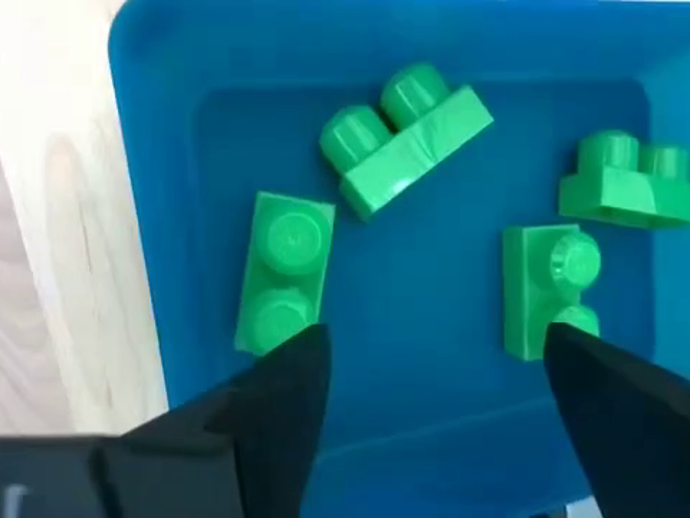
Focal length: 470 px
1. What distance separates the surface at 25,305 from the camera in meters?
0.191 metres.
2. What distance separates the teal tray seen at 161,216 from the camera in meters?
0.162 metres.
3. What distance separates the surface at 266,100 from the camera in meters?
0.194 metres.
